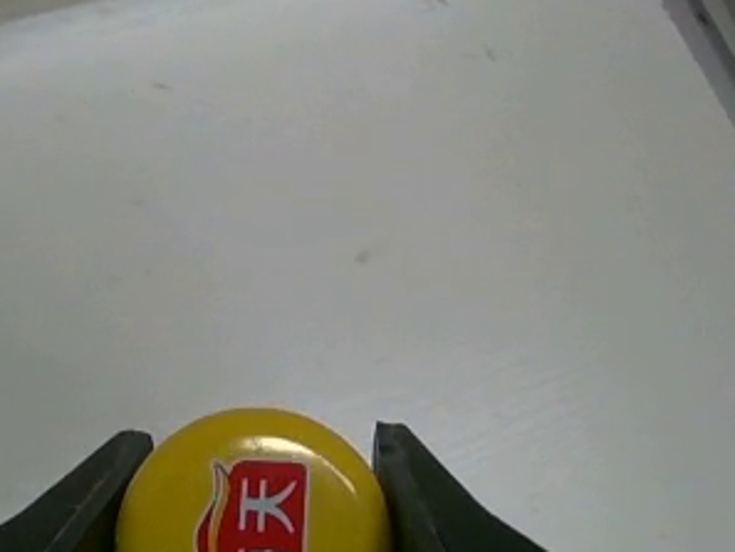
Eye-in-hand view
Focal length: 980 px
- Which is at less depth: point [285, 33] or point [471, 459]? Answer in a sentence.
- Of point [285, 33] and point [471, 459], nearest the camera position is point [471, 459].
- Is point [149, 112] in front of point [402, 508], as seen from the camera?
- no
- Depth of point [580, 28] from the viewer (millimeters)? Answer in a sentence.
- The z-distance from the camera to point [580, 28] is 474 mm.
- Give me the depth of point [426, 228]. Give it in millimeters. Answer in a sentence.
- Point [426, 228] lies at roughly 418 mm from the camera.
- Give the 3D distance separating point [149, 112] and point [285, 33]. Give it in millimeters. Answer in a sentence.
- Measured point to point, point [149, 112] and point [285, 33] are 75 mm apart.
